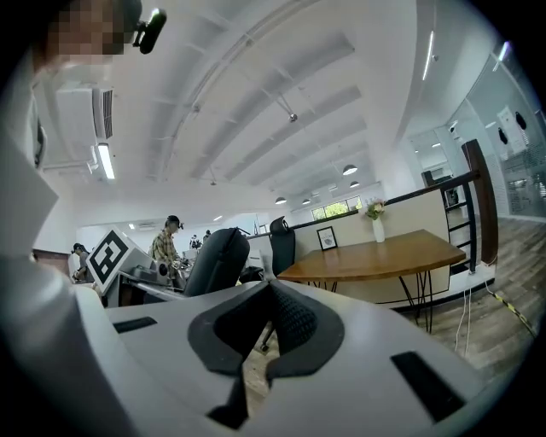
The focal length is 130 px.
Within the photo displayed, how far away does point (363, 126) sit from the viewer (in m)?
3.177

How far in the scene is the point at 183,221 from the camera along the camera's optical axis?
158.39 inches

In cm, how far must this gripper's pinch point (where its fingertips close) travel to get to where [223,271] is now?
5.1

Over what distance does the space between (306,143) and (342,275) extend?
438.0 centimetres

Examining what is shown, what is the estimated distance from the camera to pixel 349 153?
4348mm

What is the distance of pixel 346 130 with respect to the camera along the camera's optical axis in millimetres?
3382

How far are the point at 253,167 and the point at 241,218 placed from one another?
2190mm

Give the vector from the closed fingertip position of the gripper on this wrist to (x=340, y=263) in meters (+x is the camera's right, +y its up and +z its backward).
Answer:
(0.432, -0.236, -0.602)

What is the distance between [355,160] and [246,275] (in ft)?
19.455

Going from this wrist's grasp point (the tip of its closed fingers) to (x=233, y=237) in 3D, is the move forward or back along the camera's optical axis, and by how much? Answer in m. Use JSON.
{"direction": "forward", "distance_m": 0.039}

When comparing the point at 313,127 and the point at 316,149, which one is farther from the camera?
the point at 316,149

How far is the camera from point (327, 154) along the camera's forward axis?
444.1cm

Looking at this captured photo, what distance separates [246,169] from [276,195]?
229.6 centimetres

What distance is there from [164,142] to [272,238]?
10.242 feet

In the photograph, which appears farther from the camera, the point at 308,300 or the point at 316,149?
the point at 316,149

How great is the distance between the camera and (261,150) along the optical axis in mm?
3973

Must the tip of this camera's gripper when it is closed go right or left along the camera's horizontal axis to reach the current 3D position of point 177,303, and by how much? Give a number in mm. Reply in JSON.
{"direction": "left", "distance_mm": 49}

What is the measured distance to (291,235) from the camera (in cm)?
115.4

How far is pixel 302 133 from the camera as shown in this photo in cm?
347.2

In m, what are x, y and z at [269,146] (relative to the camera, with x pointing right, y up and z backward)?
(-0.074, 2.233, -3.816)

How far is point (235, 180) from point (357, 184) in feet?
17.995

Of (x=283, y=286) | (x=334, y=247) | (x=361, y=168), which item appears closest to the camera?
(x=283, y=286)

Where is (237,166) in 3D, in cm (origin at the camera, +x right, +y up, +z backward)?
(-126.2, 184.4, -454.7)

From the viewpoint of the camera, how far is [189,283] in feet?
0.409

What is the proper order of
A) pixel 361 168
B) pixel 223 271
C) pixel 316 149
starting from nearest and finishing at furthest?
pixel 223 271 < pixel 316 149 < pixel 361 168

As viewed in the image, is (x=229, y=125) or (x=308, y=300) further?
(x=229, y=125)

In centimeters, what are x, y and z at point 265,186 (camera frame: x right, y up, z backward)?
(-27.5, 143.0, -607.1)
